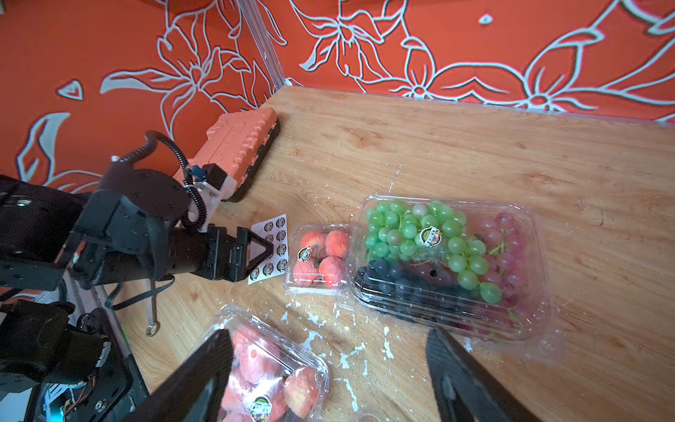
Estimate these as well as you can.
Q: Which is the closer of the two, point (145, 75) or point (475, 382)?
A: point (475, 382)
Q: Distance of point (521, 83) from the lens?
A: 44.7 cm
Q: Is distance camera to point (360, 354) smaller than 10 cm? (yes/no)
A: no
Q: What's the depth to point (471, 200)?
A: 36.6 cm
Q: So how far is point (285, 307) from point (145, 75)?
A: 63.4 cm
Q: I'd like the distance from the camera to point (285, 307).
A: 35.8 cm
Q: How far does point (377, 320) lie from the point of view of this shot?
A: 31.1 cm
